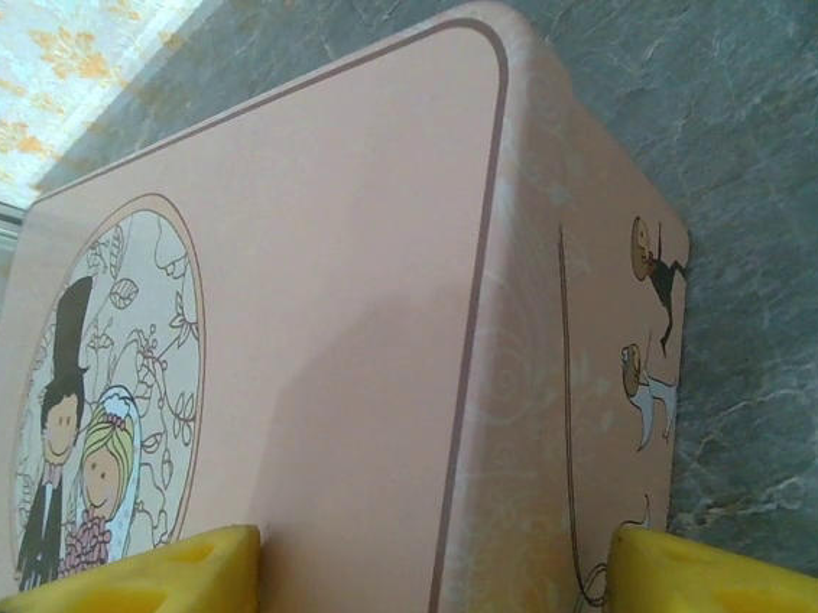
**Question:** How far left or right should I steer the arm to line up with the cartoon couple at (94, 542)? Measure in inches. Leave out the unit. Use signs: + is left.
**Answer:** 3.1

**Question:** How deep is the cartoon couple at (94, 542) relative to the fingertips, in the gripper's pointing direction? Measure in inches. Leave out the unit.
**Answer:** 1.0

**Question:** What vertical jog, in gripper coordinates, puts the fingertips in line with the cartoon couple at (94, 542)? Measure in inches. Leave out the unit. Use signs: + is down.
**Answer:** 1.0

